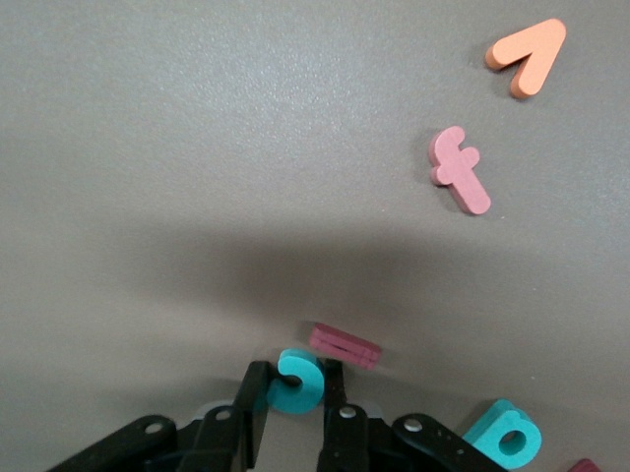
How far from the camera would you say the spot at <291, 246> is? Answer in a sentence. I'd say 147mm.
Between the spot at <186, 294> and the spot at <482, 117>, what's the distance? Tell me briefly. Straight line: 132mm.
camera to the spot at <511, 190> distance pls
Answer in a sentence. The spot at <511, 190> sits about 145mm away.
Tell me how far into the scene the spot at <134, 413> sits, measured from the camera. Tell me briefly. Estimated at 158mm.
How far from the camera would you say the spot at <186, 294> is? Tell me briefly. Depth: 150mm.
Depth reading at the spot at <23, 348>? Tell me briefly. Looks like 153mm.
What's the camera depth reading for the spot at <482, 117>? Tell me briefly. Approximately 141mm.
What's the z-distance of the spot at <470, 37> from the camera? Tell me briefly. Depth: 136mm.
